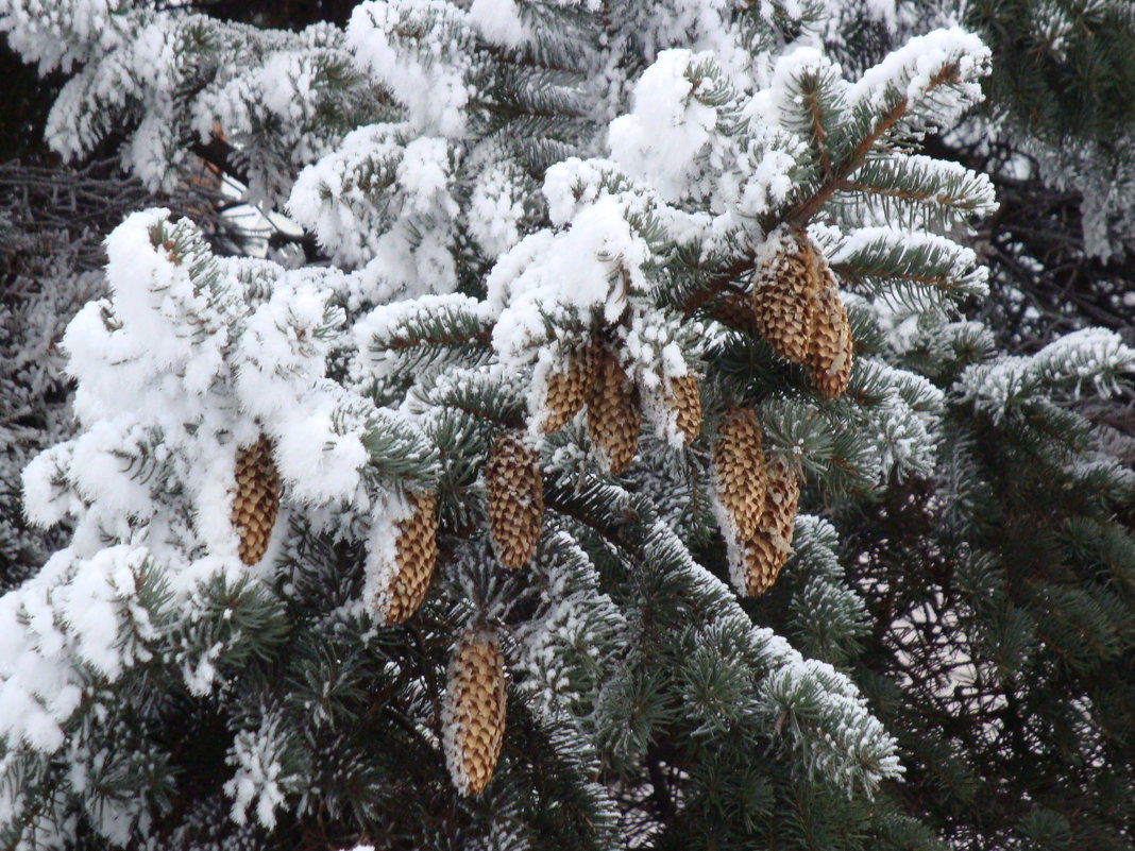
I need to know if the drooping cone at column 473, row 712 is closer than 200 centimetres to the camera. yes
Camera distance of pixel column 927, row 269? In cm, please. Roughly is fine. 79 centimetres
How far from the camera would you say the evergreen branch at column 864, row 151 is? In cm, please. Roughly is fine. 75 centimetres
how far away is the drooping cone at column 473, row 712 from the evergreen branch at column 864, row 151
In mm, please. 346 millimetres
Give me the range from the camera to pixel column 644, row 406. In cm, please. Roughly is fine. 76 centimetres
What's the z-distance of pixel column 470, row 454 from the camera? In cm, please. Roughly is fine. 82 centimetres
